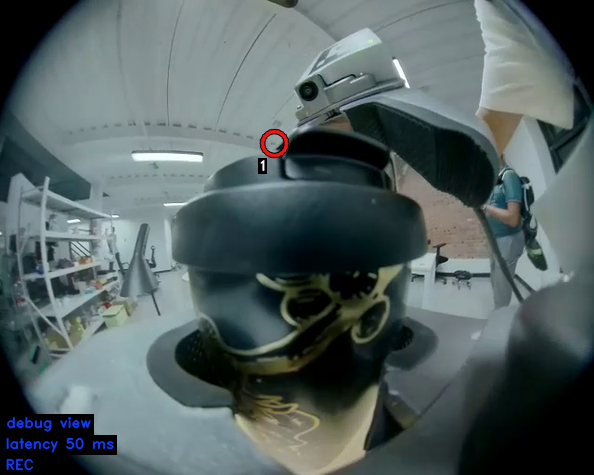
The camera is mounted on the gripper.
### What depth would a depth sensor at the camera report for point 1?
2.23 meters

